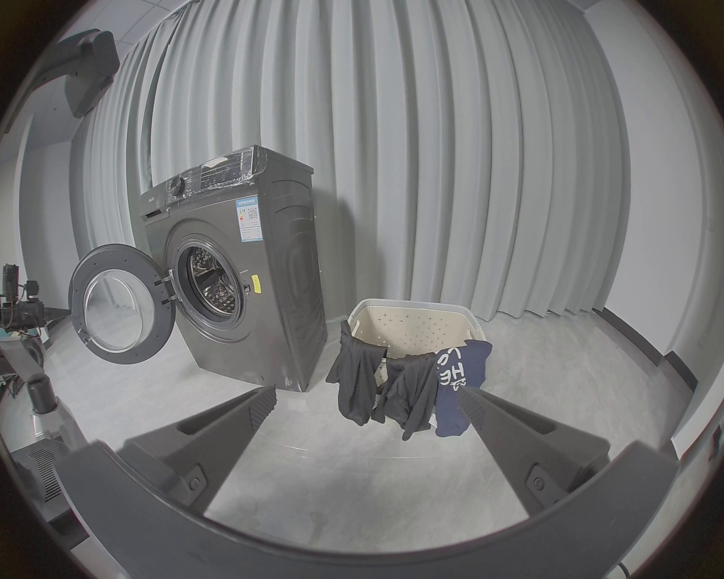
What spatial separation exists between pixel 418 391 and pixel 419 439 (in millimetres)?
249

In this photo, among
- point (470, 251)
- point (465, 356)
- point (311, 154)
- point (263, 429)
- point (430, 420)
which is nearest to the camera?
point (465, 356)

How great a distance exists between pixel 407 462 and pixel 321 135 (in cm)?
133.2

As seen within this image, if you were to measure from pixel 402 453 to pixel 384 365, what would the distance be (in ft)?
1.060

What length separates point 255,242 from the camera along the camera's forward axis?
45.7 cm

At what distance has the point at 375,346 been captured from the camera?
1.511 ft

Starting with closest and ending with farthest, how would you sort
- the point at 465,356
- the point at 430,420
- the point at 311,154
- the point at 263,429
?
the point at 465,356
the point at 430,420
the point at 263,429
the point at 311,154

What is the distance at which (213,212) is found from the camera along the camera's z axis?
1.413 feet

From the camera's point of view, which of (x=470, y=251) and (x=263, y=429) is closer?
(x=263, y=429)

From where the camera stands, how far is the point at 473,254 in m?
0.948

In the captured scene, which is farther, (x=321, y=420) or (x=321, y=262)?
(x=321, y=262)

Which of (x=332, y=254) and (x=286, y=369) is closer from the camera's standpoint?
(x=286, y=369)

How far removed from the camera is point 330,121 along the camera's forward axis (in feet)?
2.566

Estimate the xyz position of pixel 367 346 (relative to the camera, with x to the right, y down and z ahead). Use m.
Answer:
(0.012, 0.137, 0.458)

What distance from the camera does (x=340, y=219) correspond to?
993 mm

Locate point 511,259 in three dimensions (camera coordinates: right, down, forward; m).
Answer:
(0.897, -0.180, 1.010)

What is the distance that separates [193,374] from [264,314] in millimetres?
669

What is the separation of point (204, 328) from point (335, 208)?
81.4cm

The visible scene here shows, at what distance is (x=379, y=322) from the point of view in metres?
0.709

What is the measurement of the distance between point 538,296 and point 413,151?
1.189 m

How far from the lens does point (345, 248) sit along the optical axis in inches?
40.64

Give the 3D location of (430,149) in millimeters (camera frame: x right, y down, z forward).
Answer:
(319, -658, 776)

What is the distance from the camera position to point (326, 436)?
1.793 ft
